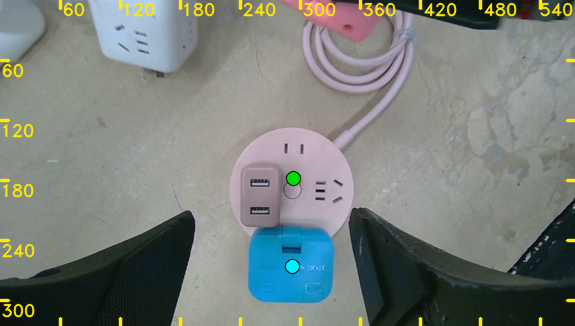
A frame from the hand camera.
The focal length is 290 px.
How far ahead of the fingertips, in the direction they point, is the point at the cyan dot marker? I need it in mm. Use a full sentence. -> Ignoring sideways offset, the point at the cyan dot marker is ahead of the fingertips along the tool axis by 8 mm.
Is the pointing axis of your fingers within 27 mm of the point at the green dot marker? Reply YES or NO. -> NO.
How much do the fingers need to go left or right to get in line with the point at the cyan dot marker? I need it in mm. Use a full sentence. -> The off-center distance of the point at the cyan dot marker from the gripper centerline is 8 mm right.
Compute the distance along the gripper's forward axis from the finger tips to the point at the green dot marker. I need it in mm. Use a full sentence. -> The along-axis distance from the fingertips to the point at the green dot marker works out to 67 mm.
